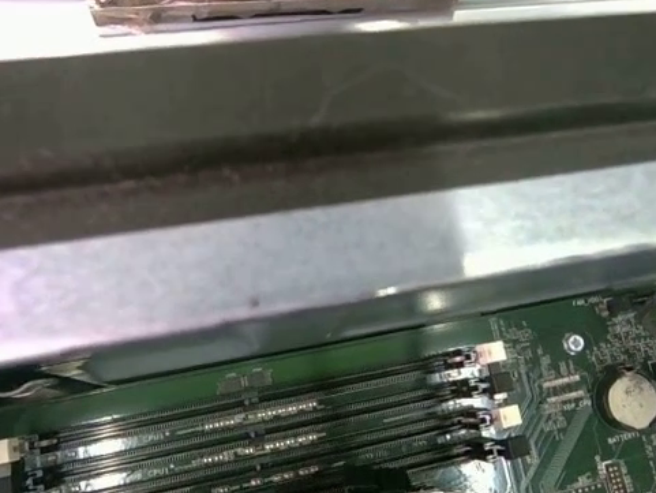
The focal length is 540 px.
**Question:** Is the separation between point 182,428 and the camera under 40 centimeters?
A. No
B. Yes
**Answer:** B

**Question:** Looking at this photo, what's the depth of point 302,413?
A. 11.8 centimeters
B. 17.6 centimeters
**Answer:** B

**Question:** what depth is the case wall at 318,223 at
A. 3.6 centimeters
B. 2.0 centimeters
**Answer:** A

